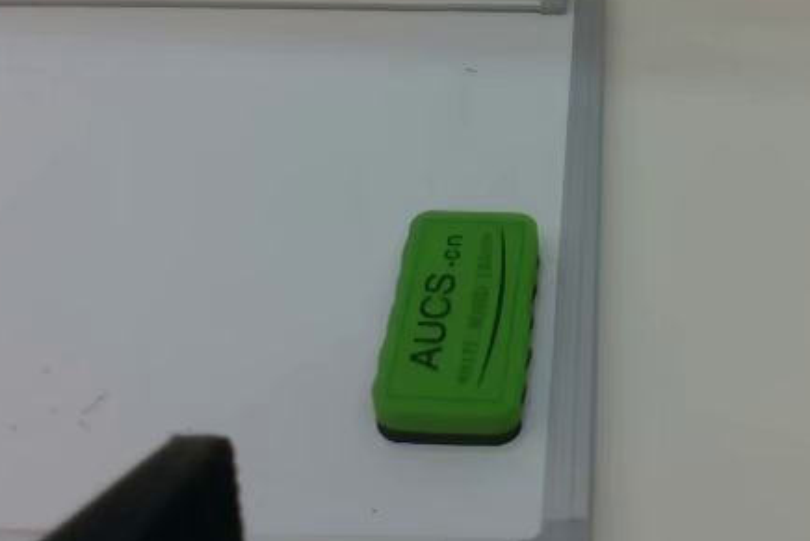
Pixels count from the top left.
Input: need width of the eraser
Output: About 5.8 centimeters.
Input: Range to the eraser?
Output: About 44.8 centimeters.
